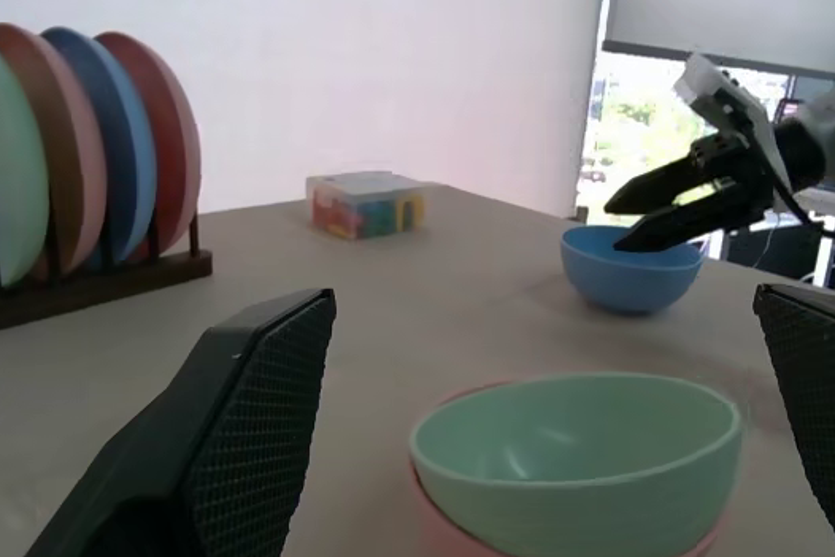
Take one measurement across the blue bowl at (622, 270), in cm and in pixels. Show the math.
Real span ≈ 11.2 cm
Edge pixels: (563, 256), (689, 286)
Span in the image = √((689 - 563)² + (286 - 256)²) = 130 px
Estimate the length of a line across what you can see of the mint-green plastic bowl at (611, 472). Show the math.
Real span ≈ 11.4 cm
Edge pixels: (418, 472), (735, 472)
Span in the image = 735 - 418 = 317 px
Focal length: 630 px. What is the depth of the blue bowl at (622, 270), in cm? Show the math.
Depth = focal length × real span / span in the image = 630 × 11.2 / 130 = 54.3 cm
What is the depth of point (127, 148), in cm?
47.3
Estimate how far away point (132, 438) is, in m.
0.061
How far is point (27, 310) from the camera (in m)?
0.452
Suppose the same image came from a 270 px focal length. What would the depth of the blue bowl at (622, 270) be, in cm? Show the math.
Depth = focal length × real span / span in the image = 270 × 11.2 / 130 = 23.3 cm
